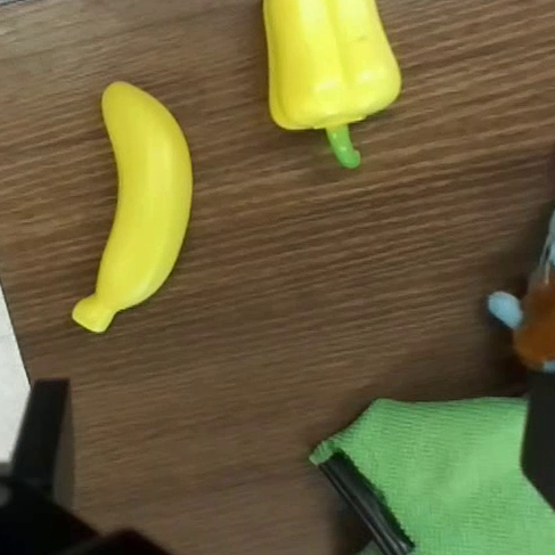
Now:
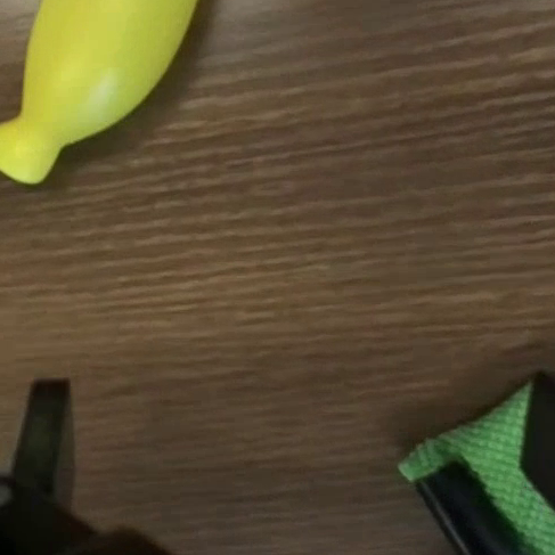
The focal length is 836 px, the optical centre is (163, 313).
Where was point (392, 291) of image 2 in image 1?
[295, 365]
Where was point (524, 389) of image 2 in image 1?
[367, 408]
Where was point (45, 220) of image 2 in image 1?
[100, 346]
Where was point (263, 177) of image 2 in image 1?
[222, 312]
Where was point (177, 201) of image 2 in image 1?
[175, 328]
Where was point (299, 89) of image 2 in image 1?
[237, 265]
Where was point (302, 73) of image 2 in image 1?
[238, 257]
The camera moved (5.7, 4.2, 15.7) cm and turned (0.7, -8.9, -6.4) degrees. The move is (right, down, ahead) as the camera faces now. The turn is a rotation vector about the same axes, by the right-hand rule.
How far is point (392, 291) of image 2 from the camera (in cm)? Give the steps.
Same point in image 1: (295, 365)
Lens distortion: small
Without the rotation = (295, 365) rotated by (-0.7, 8.9, 6.4) degrees = (425, 400)
Shift in y = 400 - 291 = 109 px
Pixels from centre = 400 - 313 = 87 px
Depth = (focal length × move down - pixels from centre × move ahead) / shift = (836 × 4.2 - 87 × 15.7) / 109 = (3511.2 - 1365.9) / 109 = 2145.3 / 109 = 19.7 cm
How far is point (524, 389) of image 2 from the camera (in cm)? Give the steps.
Same point in image 1: (367, 408)
Lens distortion: small
Without the rotation = (367, 408) rotated by (-0.7, 8.9, 6.4) degrees = (498, 454)
Shift in y = 454 - 389 = 65 px
Pixels from centre = 454 - 313 = 141 px
Depth = (focal length × move down - pixels from centre × move ahead) / shift = (836 × 4.2 - 141 × 15.7) / 65 = (3511.2 - 2213.7) / 65 = 1297.5 / 65 = 20.0 cm
